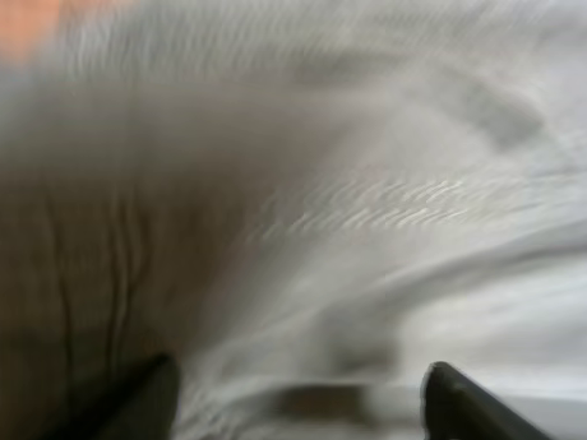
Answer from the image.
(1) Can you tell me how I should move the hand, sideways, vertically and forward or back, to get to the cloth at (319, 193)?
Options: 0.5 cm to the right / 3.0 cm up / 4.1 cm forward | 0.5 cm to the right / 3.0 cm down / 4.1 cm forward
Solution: 0.5 cm to the right / 3.0 cm up / 4.1 cm forward
